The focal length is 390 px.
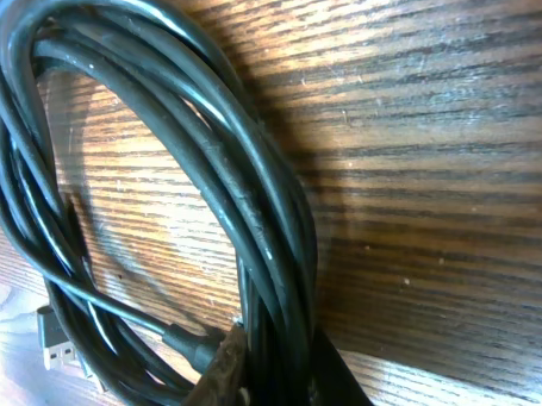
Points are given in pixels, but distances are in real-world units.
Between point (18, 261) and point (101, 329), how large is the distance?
0.353 ft

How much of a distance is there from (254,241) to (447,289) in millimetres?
39

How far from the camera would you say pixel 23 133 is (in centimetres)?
11.4

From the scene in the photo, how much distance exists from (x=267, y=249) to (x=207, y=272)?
4.8 cm

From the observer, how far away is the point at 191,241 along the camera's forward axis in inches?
4.48

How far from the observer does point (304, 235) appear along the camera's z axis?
0.249ft

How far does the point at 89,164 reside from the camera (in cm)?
12.8

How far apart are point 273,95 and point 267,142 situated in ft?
0.041

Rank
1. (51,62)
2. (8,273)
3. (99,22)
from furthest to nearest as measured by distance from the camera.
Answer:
1. (8,273)
2. (51,62)
3. (99,22)

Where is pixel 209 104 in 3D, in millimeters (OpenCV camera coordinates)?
(-11, -18, 72)

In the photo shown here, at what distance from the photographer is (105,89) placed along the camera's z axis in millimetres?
108

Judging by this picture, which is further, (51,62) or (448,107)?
(51,62)

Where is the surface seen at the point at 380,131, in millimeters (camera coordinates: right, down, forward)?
(20, -13, 68)

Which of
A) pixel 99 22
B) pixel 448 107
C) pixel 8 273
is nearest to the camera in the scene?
pixel 448 107

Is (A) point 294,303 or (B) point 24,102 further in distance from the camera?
(B) point 24,102

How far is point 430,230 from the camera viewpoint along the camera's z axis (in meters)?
0.070

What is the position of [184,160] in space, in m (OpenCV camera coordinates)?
(-0.016, -0.008, 0.074)

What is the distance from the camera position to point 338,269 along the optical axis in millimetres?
86

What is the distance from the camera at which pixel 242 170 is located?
0.073 meters

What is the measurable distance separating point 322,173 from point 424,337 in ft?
0.135

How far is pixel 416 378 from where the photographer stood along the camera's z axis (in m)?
0.086

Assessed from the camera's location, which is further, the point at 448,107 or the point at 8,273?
the point at 8,273

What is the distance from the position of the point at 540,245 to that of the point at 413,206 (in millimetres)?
21
